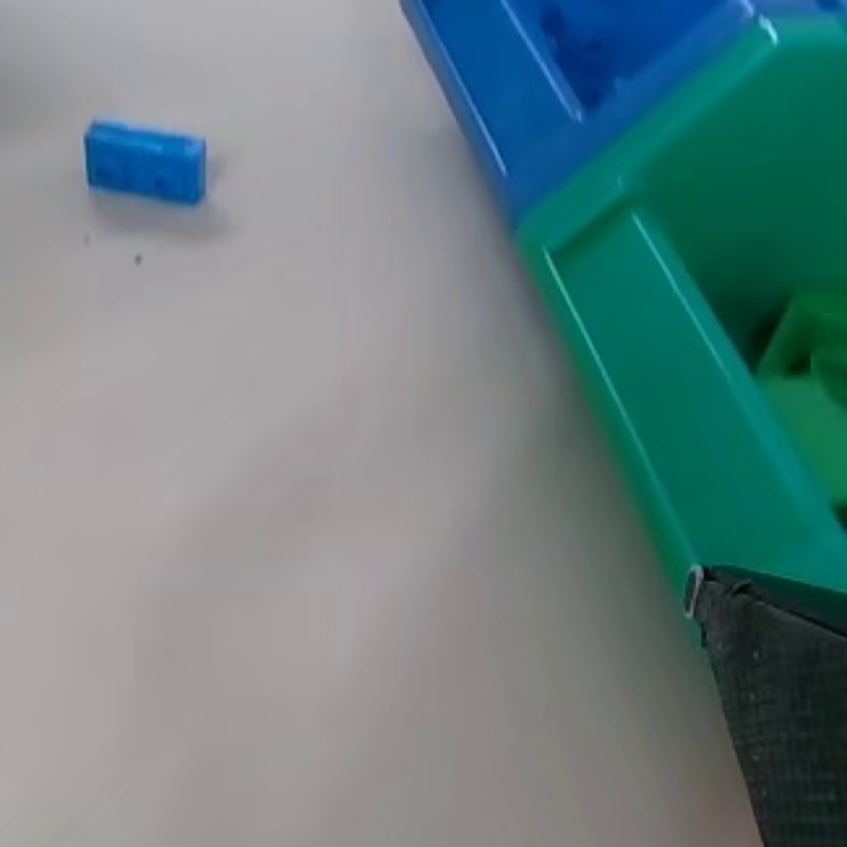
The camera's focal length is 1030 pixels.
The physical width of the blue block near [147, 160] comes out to 2 cm.
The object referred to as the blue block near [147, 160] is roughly 3 cm long.
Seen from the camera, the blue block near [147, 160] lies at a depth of 28 cm.
